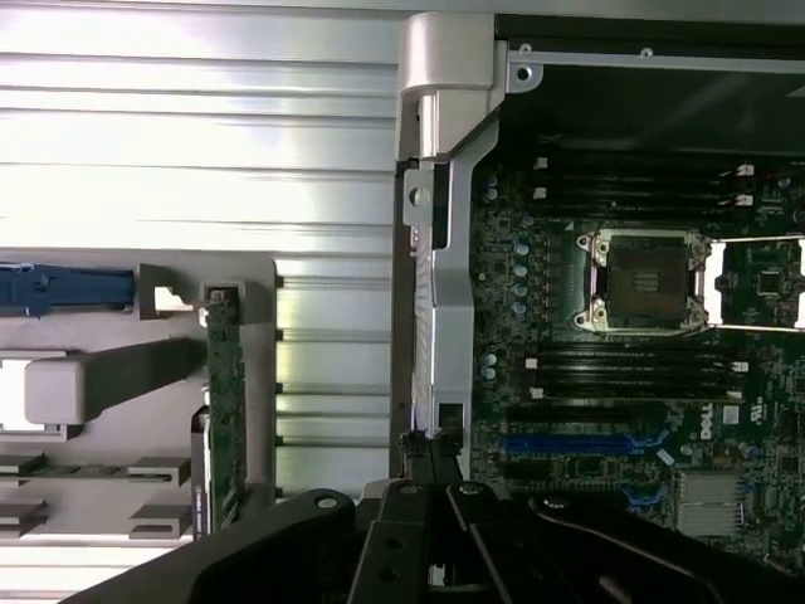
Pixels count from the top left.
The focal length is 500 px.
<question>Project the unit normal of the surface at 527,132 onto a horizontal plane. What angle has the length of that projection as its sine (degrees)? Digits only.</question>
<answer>88</answer>
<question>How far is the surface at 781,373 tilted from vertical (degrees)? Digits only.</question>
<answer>88</answer>
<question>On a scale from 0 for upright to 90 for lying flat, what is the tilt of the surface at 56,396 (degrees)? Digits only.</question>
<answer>88</answer>
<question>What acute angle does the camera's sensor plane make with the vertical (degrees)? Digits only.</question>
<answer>88</answer>
